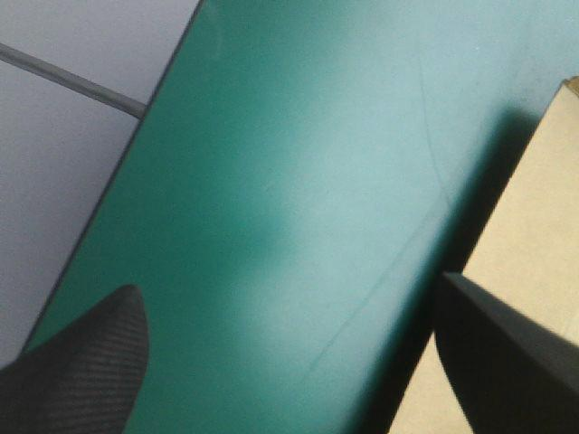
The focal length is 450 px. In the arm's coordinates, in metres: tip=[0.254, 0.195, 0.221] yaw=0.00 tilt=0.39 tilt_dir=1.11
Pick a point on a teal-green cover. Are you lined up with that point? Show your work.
Teal-green cover: pixel (280, 203)
Going straight down, the gripper lands at: (245, 246)
Offset right in the image: about 0.022 m
Offset up in the image: about 0.024 m
Image right, in the arm's axes = (cos(yaw), sin(yaw)) = (cos(0.00), sin(0.00)) = (1.000, 0.000)
Image up, in the arm's axes = (-sin(yaw), cos(yaw)) = (0.000, 1.000)
Move = offset right * image right + offset up * image up = 0.022 * (1.000, 0.000) + 0.024 * (0.000, 1.000) = (0.022, 0.024) m
Target = tip + move = (0.254, 0.195) + (0.022, 0.024) = (0.276, 0.219) m
Distance to move = sqrt(0.022^2 + 0.024^2) = 0.033 m
Lined up (within 0.02 m)? 0.033 >= 0.02, so no
